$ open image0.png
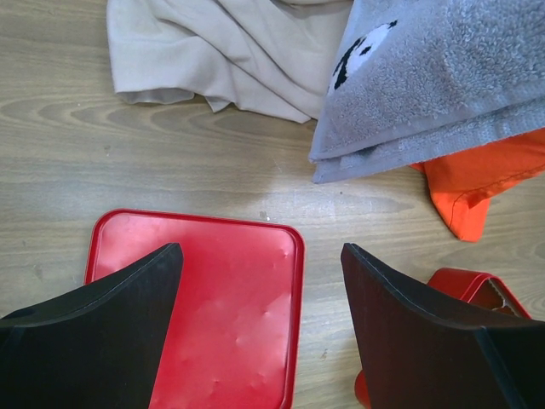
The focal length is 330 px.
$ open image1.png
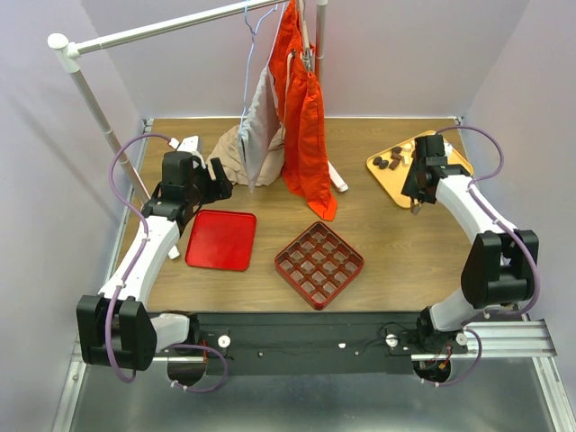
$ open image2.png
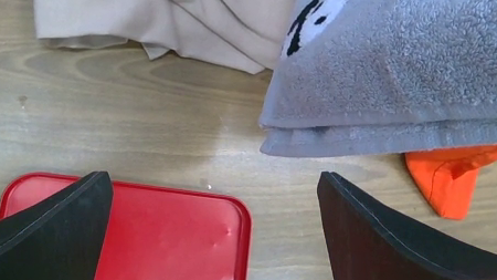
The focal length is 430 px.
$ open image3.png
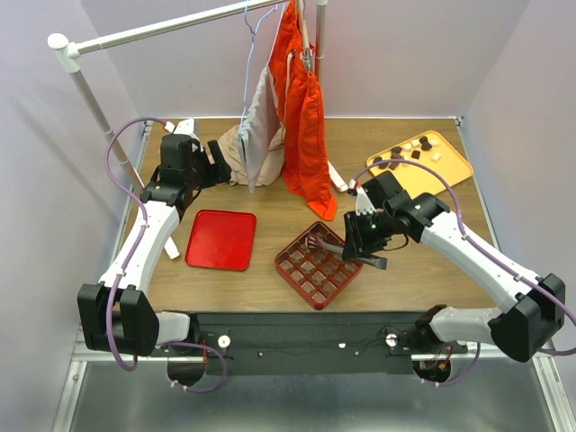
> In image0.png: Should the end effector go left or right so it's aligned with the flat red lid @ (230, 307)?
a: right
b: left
b
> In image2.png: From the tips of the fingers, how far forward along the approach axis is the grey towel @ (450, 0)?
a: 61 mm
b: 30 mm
b
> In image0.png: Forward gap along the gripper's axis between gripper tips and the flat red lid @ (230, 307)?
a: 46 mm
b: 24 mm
a
